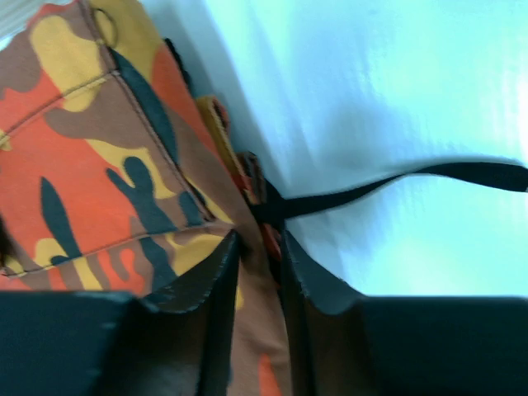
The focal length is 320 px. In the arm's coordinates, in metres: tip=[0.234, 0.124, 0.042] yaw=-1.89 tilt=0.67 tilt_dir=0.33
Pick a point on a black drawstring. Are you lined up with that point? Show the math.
Black drawstring: pixel (346, 197)
Going straight down, the gripper lands at: (259, 236)
Offset right in the picture ≈ 0.034 m
Offset up in the picture ≈ 0.016 m
Picture right, in the arm's axes = (cos(yaw), sin(yaw)) = (cos(-1.89), sin(-1.89)) = (-0.314, -0.949)
Picture up, in the arm's axes = (-sin(yaw), cos(yaw)) = (0.949, -0.314)
Move = offset right × picture right + offset up × picture up = 0.034 × (-0.314, -0.949) + 0.016 × (0.949, -0.314) = (0.005, -0.037) m
Target = tip + move = (0.234, 0.124) + (0.005, -0.037) = (0.239, 0.087) m
Distance to move = √(0.005² + (-0.037)²) = 0.037 m
Lined up (within 0.02 m)? 0.037 ≥ 0.02, so no
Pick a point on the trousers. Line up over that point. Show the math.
Trousers: pixel (91, 157)
Going straight down, the gripper lands at: (259, 236)
Offset right in the picture ≈ -0.072 m
Offset up in the picture ≈ 0.035 m
Picture right, in the arm's axes = (cos(yaw), sin(yaw)) = (cos(-1.89), sin(-1.89)) = (-0.314, -0.949)
Picture up, in the arm's axes = (-sin(yaw), cos(yaw)) = (0.949, -0.314)
Move = offset right × picture right + offset up × picture up = -0.072 × (-0.314, -0.949) + 0.035 × (0.949, -0.314) = (0.056, 0.057) m
Target = tip + move = (0.234, 0.124) + (0.056, 0.057) = (0.290, 0.181) m
Distance to move = √(0.056² + 0.057²) = 0.080 m
Lined up to begin with (within 0.02 m)? 0.080 ≥ 0.02, so no
